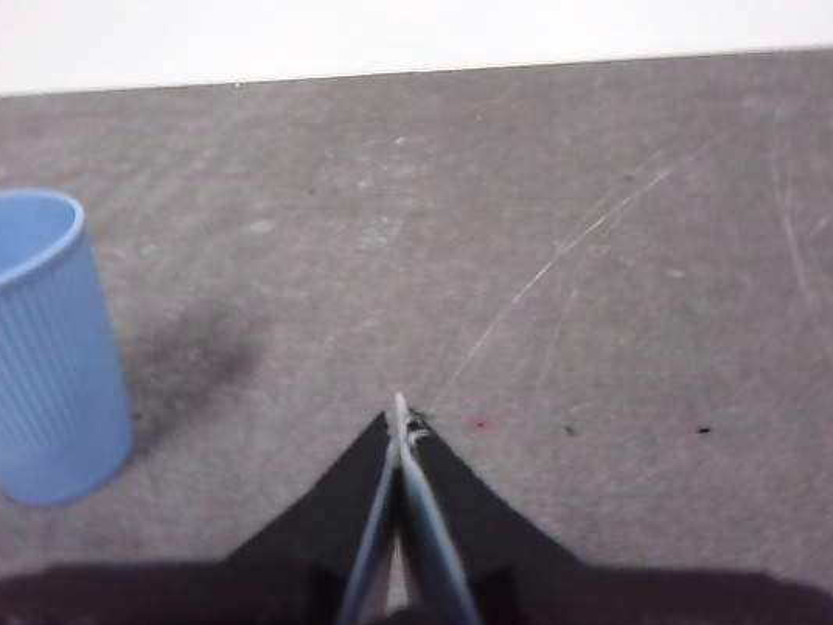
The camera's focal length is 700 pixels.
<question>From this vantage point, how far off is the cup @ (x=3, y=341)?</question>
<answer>0.233 m</answer>
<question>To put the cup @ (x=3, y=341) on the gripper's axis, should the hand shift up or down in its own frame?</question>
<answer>down</answer>
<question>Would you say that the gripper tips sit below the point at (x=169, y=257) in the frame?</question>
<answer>yes</answer>
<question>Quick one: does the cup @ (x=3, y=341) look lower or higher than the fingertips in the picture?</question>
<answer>higher</answer>
